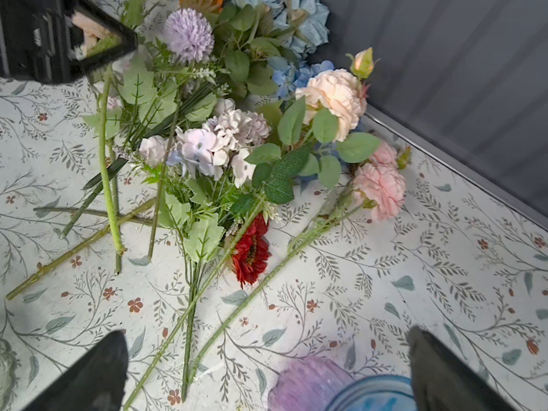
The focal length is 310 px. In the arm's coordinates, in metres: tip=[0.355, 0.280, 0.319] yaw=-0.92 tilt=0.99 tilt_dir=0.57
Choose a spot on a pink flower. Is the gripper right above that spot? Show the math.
Pink flower: pixel (380, 184)
Spot straight below the gripper: (239, 358)
Offset right in the picture ≈ 0.173 m
Offset up in the picture ≈ 0.181 m
Picture right, in the arm's axes = (cos(yaw), sin(yaw)) = (cos(-0.92), sin(-0.92)) = (0.606, -0.796)
Picture up, in the arm's axes = (-sin(yaw), cos(yaw)) = (0.796, 0.606)
Move = offset right * picture right + offset up * picture up = 0.173 * (0.606, -0.796) + 0.181 * (0.796, 0.606) = (0.249, -0.028) m
Target = tip + move = (0.355, 0.280) + (0.249, -0.028) = (0.604, 0.252) m
Distance to move = sqrt(0.249^2 + (-0.028)^2) = 0.251 m
Lined up (within 0.02 m)? 0.251 >= 0.02, so no
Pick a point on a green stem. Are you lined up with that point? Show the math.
Green stem: pixel (258, 207)
Spot straight below the gripper: (239, 358)
Offset right in the picture ≈ 0.014 m
Offset up in the picture ≈ 0.140 m
Picture right, in the arm's axes = (cos(yaw), sin(yaw)) = (cos(-0.92), sin(-0.92)) = (0.606, -0.796)
Picture up, in the arm's axes = (-sin(yaw), cos(yaw)) = (0.796, 0.606)
Move = offset right * picture right + offset up * picture up = 0.014 * (0.606, -0.796) + 0.140 * (0.796, 0.606) = (0.120, 0.074) m
Target = tip + move = (0.355, 0.280) + (0.120, 0.074) = (0.475, 0.354) m
Distance to move = sqrt(0.120^2 + 0.074^2) = 0.141 m
Lined up (within 0.02 m)? 0.141 >= 0.02, so no
